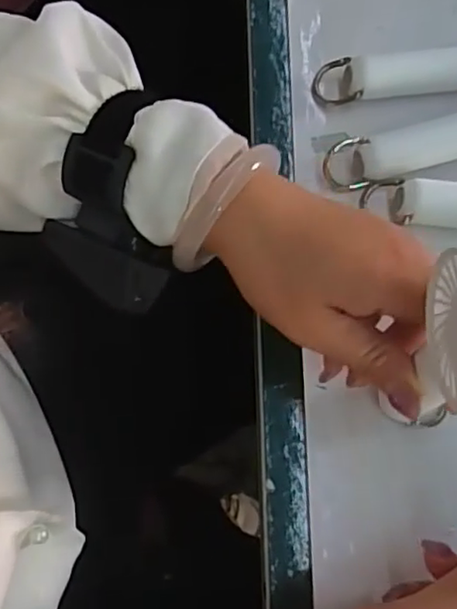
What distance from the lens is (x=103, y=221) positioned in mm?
299

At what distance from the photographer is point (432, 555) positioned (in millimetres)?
267

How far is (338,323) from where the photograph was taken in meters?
0.25

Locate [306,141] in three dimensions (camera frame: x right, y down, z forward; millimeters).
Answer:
(45, -98, 362)

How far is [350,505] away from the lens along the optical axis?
31.0cm

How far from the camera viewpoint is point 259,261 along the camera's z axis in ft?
0.84

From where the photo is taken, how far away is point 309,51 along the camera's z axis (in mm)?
374

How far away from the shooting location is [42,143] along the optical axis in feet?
0.92

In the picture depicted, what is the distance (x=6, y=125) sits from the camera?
276 millimetres

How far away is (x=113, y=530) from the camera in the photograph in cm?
52.6
